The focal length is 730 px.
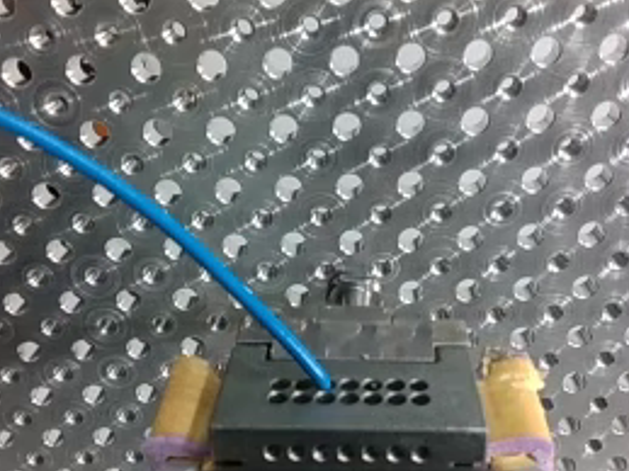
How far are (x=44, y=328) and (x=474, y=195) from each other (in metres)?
0.166

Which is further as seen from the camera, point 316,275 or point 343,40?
point 316,275

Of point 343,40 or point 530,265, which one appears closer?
point 343,40

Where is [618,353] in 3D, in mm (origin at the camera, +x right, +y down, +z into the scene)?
(115, 45, 273)

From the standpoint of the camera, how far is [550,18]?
0.228 metres

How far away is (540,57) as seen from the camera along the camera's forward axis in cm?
23.3

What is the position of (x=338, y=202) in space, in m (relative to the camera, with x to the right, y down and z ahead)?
(0.008, -0.011, 0.254)

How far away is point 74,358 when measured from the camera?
0.282 m

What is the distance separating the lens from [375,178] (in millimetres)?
250

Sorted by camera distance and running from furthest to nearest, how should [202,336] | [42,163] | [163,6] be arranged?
[202,336], [42,163], [163,6]

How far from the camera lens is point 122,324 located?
0.276m

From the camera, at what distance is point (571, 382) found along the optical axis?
28.3 centimetres

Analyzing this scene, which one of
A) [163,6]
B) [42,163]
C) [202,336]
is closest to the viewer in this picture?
[163,6]

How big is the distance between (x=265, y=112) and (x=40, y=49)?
0.073 m

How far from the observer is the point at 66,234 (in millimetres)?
263

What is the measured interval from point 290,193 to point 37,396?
0.436ft

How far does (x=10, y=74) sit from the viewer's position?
0.242 metres

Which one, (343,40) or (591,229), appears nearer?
(343,40)

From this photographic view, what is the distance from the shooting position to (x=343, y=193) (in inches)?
9.95

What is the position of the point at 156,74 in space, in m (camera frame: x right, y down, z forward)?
(-0.050, -0.051, 0.240)

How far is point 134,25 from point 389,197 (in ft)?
0.323

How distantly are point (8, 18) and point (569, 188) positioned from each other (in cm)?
18.9

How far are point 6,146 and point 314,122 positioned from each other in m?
0.104
